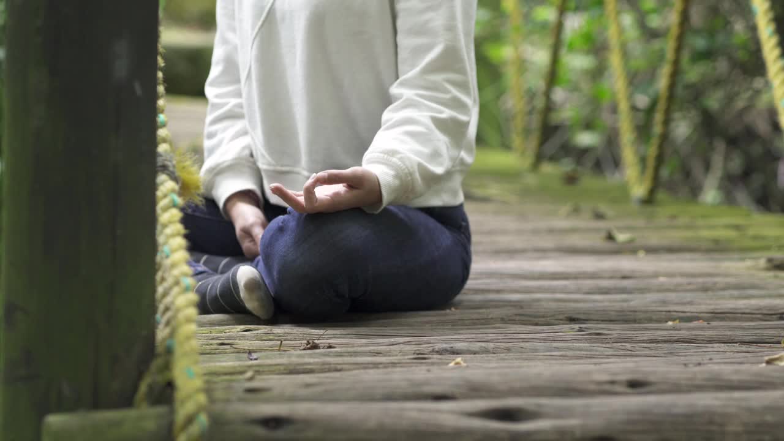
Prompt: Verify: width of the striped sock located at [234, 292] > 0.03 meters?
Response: yes

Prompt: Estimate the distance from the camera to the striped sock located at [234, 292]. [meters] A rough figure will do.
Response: 2.2 meters

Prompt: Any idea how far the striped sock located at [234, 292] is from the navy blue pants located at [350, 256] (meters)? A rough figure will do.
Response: 0.2 meters

